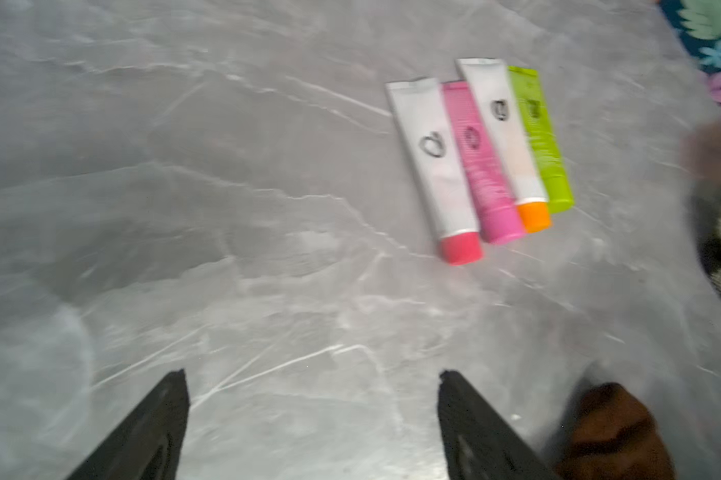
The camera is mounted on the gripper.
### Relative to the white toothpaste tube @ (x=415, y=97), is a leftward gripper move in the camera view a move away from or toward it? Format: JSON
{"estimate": "away from"}

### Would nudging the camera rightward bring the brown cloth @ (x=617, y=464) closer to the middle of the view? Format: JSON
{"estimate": "yes"}

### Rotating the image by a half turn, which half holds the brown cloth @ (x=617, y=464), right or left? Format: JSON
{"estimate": "left"}

